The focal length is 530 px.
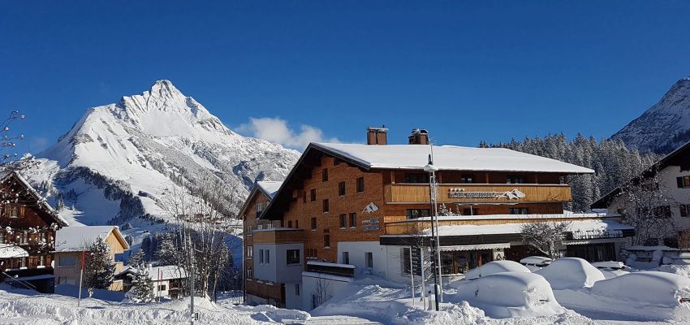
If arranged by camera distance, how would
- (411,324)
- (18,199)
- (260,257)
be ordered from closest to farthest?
(18,199)
(411,324)
(260,257)

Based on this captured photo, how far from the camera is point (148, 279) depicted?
186 ft

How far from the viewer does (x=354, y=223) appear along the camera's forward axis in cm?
3666

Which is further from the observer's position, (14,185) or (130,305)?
(130,305)

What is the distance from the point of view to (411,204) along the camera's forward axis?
33.8 m

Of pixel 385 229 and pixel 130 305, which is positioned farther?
pixel 385 229

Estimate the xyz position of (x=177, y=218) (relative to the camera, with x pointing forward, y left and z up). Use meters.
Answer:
(33.12, 10.57, -3.50)

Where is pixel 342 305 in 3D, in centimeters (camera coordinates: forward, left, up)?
(2559, 10, -698)

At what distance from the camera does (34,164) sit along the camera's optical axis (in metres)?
9.67

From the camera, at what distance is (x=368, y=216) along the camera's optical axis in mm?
34250

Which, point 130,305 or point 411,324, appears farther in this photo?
point 130,305

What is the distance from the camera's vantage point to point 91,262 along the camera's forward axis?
58.9m

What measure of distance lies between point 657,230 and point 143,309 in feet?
126

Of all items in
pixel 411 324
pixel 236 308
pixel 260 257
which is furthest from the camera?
pixel 260 257

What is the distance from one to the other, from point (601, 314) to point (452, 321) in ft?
20.1

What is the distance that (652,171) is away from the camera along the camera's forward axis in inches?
1722

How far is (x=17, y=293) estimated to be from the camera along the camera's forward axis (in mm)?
33438

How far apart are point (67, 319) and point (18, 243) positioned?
8790 millimetres

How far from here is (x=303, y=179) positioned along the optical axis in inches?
1774

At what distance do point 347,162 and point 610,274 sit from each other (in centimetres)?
1638

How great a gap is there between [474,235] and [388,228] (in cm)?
532

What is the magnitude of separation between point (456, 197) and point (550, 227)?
6091 millimetres

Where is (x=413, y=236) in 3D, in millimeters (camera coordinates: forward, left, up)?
(28656, -3740, -4050)
